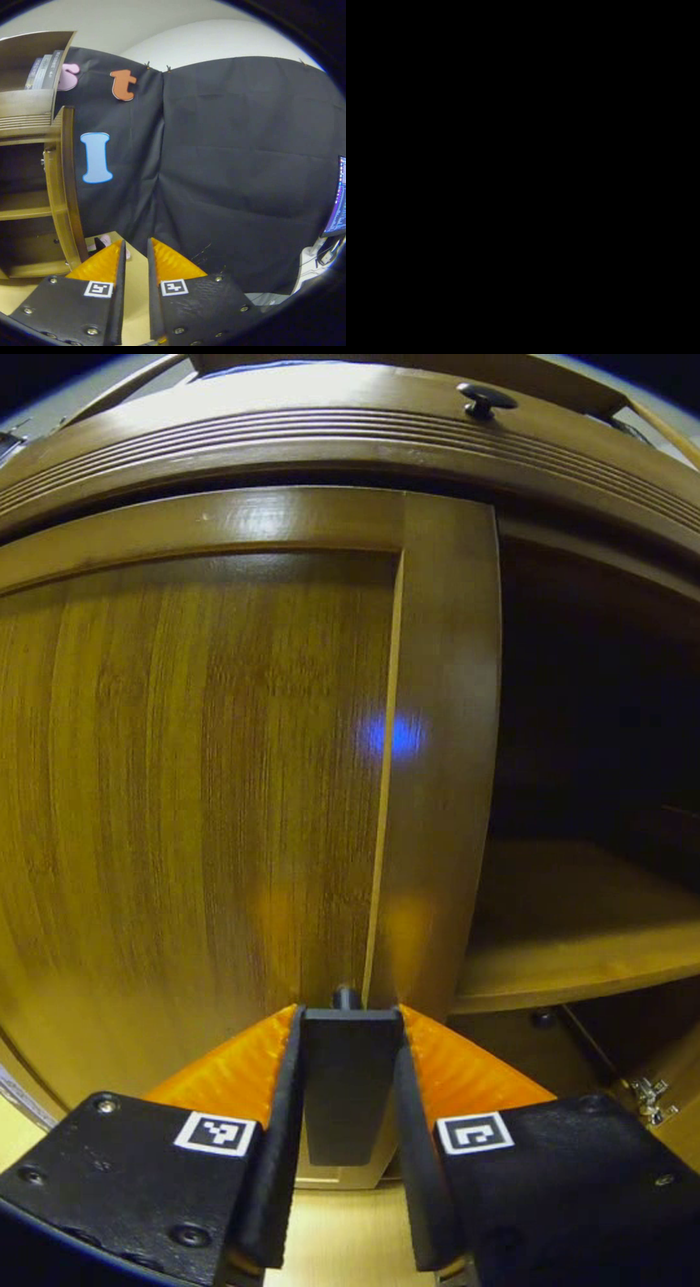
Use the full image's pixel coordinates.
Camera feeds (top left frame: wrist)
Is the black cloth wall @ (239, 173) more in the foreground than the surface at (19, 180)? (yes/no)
no
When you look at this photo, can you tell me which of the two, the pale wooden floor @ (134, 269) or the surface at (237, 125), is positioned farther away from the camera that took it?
the surface at (237, 125)
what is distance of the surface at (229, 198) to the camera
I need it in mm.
723 millimetres
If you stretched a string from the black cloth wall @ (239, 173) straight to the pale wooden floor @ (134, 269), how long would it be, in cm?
66.2 centimetres
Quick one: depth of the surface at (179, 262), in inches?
3.8 inches
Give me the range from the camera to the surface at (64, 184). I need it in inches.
4.0 inches
